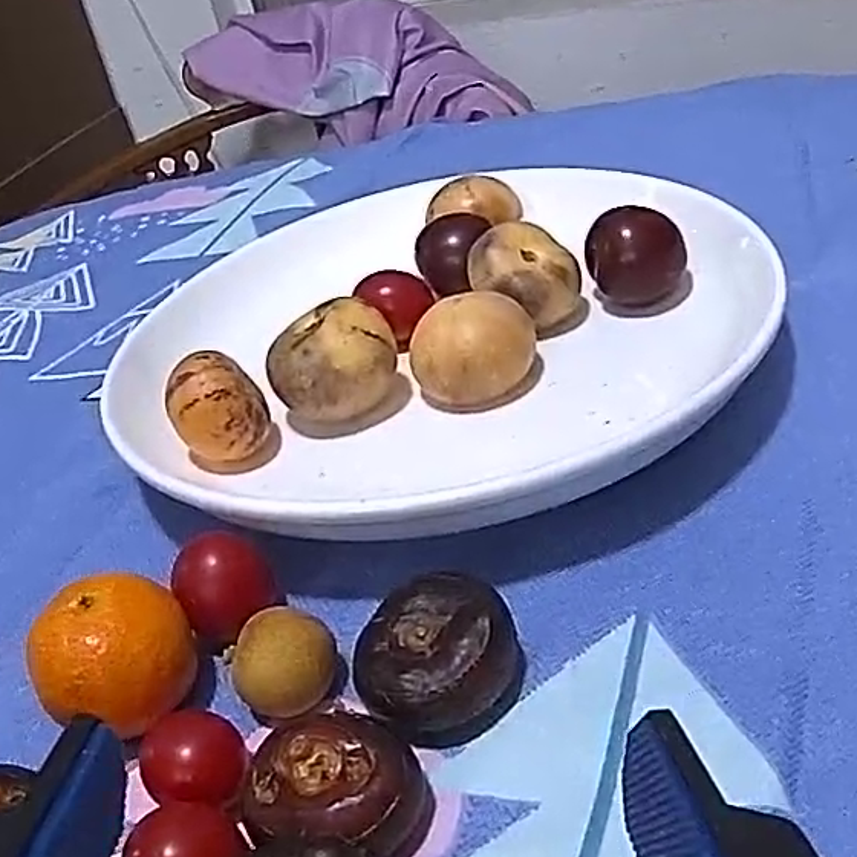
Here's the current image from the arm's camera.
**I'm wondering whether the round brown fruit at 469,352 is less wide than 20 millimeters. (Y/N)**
N

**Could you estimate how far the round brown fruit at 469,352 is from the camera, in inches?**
12.4

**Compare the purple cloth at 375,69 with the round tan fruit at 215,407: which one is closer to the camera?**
round tan fruit

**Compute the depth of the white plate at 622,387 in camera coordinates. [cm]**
31.5

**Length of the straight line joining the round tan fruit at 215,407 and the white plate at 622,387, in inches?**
5.4

